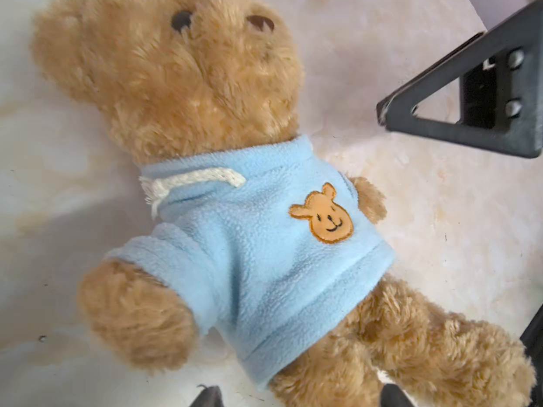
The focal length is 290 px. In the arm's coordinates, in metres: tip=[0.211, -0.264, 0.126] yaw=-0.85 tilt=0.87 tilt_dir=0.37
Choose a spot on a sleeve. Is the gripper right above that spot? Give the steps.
Sleeve: at (166, 252)
Spot straight below the gripper: (260, 390)
Error right in the picture ≈ -0.044 m
Error up in the picture ≈ 0.048 m
Picture right, in the arm's axes = (cos(yaw), sin(yaw)) = (cos(-0.85), sin(-0.85)) = (0.660, -0.751)
Picture up, in the arm's axes = (-sin(yaw), cos(yaw)) = (0.751, 0.660)
Move = error right × picture right + error up × picture up = -0.044 × (0.660, -0.751) + 0.048 × (0.751, 0.660) = (0.007, 0.065) m
Goal = tip + move = (0.211, -0.264) + (0.007, 0.065) = (0.218, -0.199) m
Distance to move = √(0.007² + 0.065²) = 0.065 m
Lined up (within 0.02 m)? 0.065 ≥ 0.02, so no
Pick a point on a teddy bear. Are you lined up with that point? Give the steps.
Teddy bear: at (265, 257)
Spot straight below the gripper: (260, 390)
Error right in the picture ≈ -0.005 m
Error up in the picture ≈ 0.052 m
Picture right, in the arm's axes = (cos(yaw), sin(yaw)) = (cos(-0.85), sin(-0.85)) = (0.660, -0.751)
Picture up, in the arm's axes = (-sin(yaw), cos(yaw)) = (0.751, 0.660)
Move = error right × picture right + error up × picture up = -0.005 × (0.660, -0.751) + 0.052 × (0.751, 0.660) = (0.036, 0.038) m
Goal = tip + move = (0.211, -0.264) + (0.036, 0.038) = (0.247, -0.226) m
Distance to move = √(0.036² + 0.038²) = 0.052 m
Lined up (within 0.02 m)? 0.052 ≥ 0.02, so no
